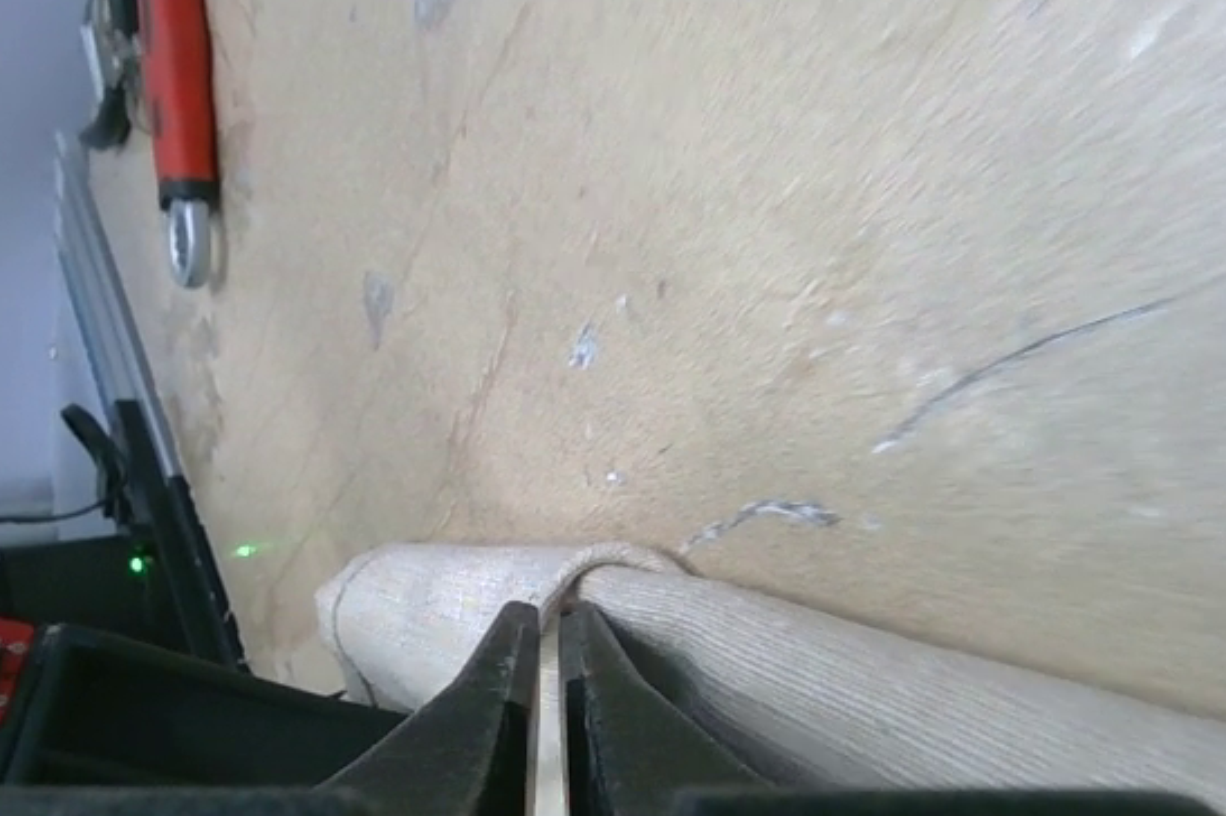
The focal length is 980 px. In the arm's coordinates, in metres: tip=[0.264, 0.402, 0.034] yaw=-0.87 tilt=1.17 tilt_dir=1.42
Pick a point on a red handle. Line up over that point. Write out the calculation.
Red handle: pixel (173, 39)
Going straight down, the gripper lands at: (643, 605)
Offset right in the image ≈ -0.220 m
Offset up in the image ≈ 0.147 m
Image right, in the arm's axes = (cos(yaw), sin(yaw)) = (cos(-0.87), sin(-0.87)) = (0.645, -0.764)
Image up, in the arm's axes = (-sin(yaw), cos(yaw)) = (0.764, 0.645)
Move = offset right × image right + offset up × image up = -0.220 × (0.645, -0.764) + 0.147 × (0.764, 0.645) = (-0.030, 0.263) m
Target = tip + move = (0.264, 0.402) + (-0.030, 0.263) = (0.234, 0.665) m
Distance to move = √((-0.030)² + 0.263²) = 0.265 m
Lined up already (within 0.02 m)? 0.265 ≥ 0.02, so no
